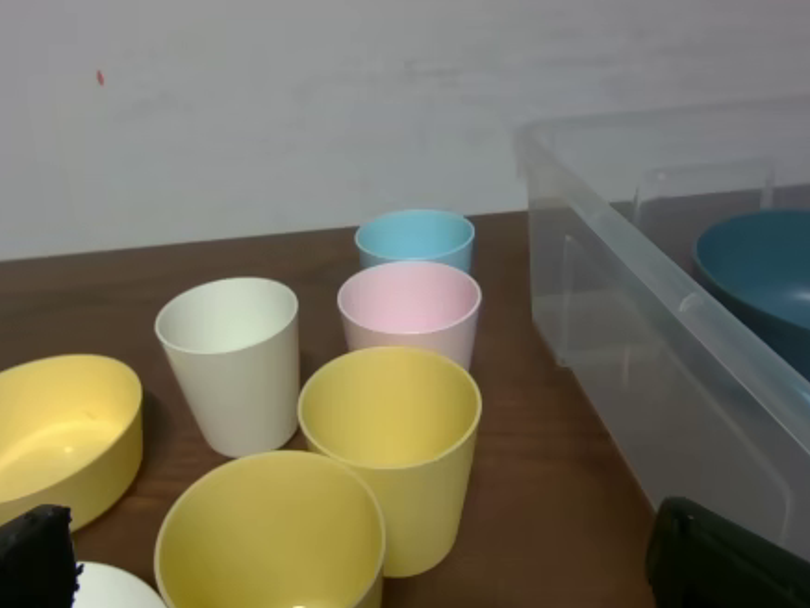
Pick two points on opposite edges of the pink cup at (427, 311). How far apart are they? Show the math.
Real size: about 7.7 cm
Edges: (338, 297), (477, 319)
Size in pixels = sqrt((477 - 338)^2 + (319 - 297)^2) = 141 px
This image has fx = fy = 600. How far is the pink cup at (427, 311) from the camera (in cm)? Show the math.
Distance from the camera = focal length * real size / size in pixels = 600 * 7.7 / 141 = 32.8 cm
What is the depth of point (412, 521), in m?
0.244
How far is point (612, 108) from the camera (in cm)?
56.0
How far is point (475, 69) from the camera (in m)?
0.538
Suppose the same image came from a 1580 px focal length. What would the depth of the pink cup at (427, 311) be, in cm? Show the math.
Distance from the camera = focal length * real size / size in pixels = 1580 * 7.7 / 141 = 86.3 cm
